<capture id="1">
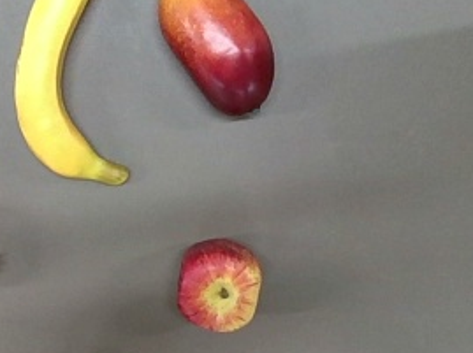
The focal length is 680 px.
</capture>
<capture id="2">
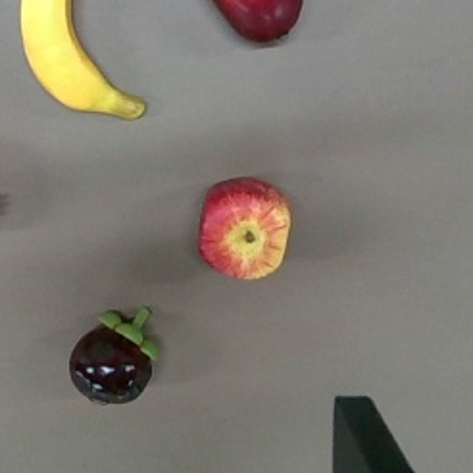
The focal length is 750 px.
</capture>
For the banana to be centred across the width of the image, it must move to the right.
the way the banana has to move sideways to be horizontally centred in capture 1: right.
